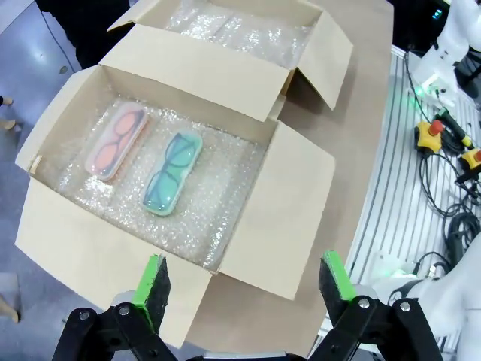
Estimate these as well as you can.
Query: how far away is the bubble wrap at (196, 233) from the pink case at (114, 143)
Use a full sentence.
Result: The straight-line distance between the pink case at (114, 143) and the bubble wrap at (196, 233) is 24.2cm.
